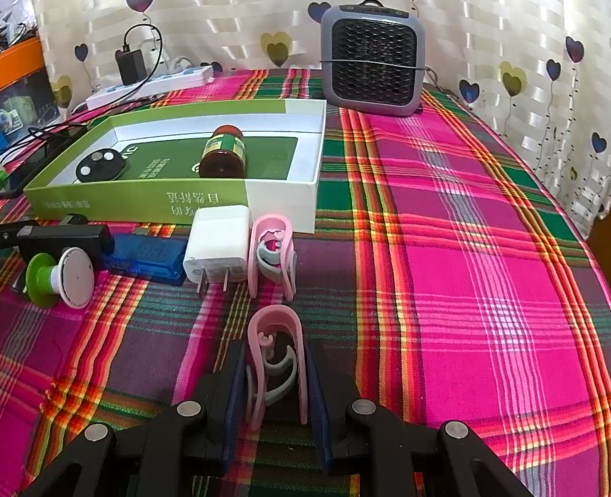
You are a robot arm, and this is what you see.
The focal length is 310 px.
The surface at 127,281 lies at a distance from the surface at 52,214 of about 12 cm.
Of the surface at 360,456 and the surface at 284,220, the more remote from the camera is the surface at 284,220.
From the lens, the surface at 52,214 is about 19 cm away.
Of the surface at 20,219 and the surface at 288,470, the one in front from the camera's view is the surface at 288,470.
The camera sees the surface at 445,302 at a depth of 15 cm.
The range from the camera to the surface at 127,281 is 15 cm.
